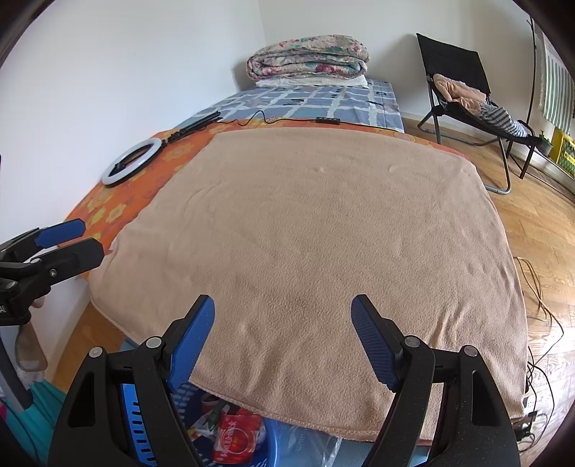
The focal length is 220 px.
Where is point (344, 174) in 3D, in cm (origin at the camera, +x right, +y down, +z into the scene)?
(10.3, -10.8, 34.9)

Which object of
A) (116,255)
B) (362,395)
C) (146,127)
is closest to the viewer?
(362,395)

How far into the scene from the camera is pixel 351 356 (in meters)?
0.18

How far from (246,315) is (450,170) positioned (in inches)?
17.79

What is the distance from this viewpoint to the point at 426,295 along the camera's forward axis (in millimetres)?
199

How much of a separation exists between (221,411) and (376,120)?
843 millimetres

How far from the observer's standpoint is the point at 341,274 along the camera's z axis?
0.23m

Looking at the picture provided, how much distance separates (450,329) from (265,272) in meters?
0.22

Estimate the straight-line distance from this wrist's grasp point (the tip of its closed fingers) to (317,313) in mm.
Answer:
93

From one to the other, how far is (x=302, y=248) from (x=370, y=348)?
0.601ft

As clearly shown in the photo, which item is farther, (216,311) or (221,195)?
(221,195)

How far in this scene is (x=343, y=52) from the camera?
826mm

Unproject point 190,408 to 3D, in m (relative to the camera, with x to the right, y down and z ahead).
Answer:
(-0.196, 0.360, 0.336)

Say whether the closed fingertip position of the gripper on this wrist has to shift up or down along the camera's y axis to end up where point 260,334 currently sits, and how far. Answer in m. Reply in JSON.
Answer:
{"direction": "down", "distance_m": 0.058}

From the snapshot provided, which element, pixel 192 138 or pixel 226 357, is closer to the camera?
pixel 226 357

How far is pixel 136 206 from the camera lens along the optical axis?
1.309ft

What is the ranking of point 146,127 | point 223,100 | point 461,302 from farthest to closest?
1. point 223,100
2. point 146,127
3. point 461,302

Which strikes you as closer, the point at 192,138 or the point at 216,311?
the point at 216,311

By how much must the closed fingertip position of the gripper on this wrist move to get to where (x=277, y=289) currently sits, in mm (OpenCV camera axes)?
(-7, 17, 101)

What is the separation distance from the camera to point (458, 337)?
16.1 cm

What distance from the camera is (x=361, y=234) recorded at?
10.37 inches

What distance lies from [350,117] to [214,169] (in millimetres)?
478

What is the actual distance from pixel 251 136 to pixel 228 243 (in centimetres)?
33.1

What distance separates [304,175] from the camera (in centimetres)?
35.8

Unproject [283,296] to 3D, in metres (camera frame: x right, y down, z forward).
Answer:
(0.000, 0.060, 0.225)

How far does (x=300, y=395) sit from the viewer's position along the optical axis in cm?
15.9

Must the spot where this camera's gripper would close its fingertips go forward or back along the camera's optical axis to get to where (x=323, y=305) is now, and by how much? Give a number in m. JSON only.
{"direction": "forward", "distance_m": 0.082}
